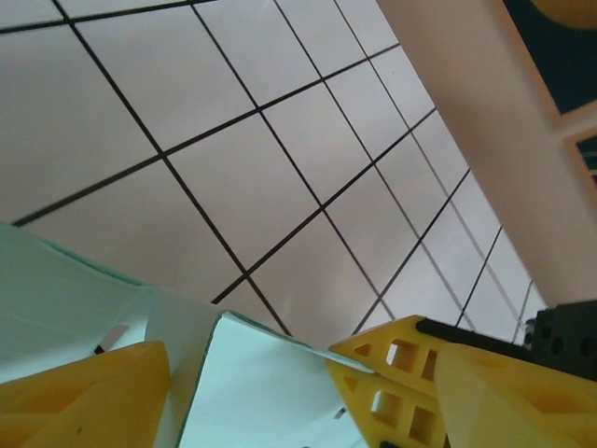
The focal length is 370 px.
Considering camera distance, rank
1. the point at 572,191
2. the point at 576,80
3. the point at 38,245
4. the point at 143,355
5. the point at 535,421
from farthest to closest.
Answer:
the point at 572,191 → the point at 576,80 → the point at 38,245 → the point at 143,355 → the point at 535,421

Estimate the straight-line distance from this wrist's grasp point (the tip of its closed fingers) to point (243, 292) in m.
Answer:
0.17

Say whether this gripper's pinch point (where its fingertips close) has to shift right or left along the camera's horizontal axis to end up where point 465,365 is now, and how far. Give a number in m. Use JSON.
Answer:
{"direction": "right", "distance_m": 0.035}

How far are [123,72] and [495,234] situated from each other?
0.50m

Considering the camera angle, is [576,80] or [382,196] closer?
[382,196]

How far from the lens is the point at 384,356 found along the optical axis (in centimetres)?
13.6

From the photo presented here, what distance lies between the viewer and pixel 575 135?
48.9cm

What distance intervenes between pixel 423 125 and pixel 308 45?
19.4 cm

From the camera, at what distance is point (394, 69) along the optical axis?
1.542 ft

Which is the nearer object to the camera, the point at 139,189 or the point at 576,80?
the point at 139,189

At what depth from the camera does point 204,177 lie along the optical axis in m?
0.26

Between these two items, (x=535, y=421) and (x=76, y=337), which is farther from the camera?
(x=76, y=337)

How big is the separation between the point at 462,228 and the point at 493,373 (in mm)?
434

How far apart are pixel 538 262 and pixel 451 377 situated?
0.62 metres

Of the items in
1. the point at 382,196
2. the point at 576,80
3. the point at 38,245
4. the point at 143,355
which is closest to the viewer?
the point at 143,355

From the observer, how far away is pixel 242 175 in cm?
28.4

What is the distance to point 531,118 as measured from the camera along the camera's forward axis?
506mm

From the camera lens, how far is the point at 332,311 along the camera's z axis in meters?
0.30

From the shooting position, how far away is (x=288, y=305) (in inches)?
11.00

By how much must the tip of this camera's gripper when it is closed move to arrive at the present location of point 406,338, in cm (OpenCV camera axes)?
(3.9, 0.7, 4.3)

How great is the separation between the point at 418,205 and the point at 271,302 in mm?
232

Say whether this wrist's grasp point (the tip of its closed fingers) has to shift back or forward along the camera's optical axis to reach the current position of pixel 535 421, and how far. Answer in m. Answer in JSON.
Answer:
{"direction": "back", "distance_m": 0.036}

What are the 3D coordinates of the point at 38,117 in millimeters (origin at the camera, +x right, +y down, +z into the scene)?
(-147, -62, 208)

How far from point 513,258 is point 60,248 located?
0.57 metres

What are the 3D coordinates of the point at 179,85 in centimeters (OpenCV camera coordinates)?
(-8.6, -10.4, 27.1)

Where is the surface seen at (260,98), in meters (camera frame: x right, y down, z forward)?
(-0.031, -0.110, 0.316)

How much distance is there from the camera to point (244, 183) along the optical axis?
0.28 meters
